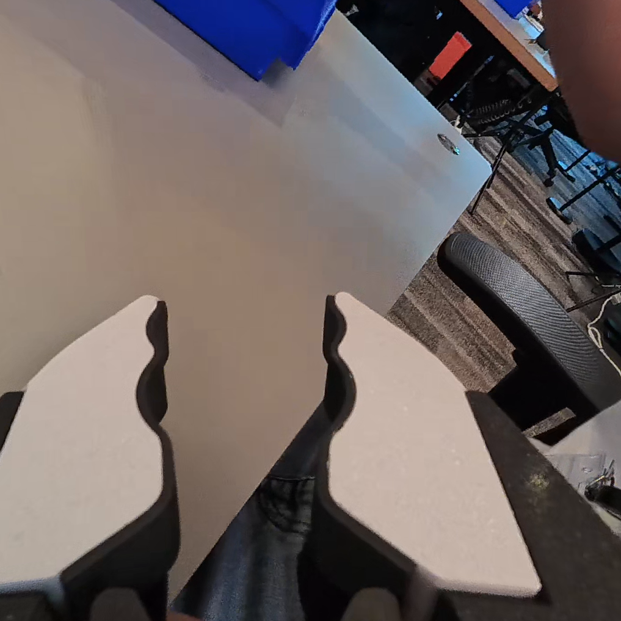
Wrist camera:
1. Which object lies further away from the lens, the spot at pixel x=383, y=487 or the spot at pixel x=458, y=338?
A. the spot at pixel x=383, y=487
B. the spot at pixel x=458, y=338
B.
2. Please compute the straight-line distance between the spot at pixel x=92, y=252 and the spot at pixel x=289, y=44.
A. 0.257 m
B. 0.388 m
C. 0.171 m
A.
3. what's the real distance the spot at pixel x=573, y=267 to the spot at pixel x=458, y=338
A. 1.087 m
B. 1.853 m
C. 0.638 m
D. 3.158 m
B.
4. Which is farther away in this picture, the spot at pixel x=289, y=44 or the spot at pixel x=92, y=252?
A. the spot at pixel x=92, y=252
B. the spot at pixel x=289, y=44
B.
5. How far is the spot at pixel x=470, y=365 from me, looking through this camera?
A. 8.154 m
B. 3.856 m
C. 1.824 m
C.
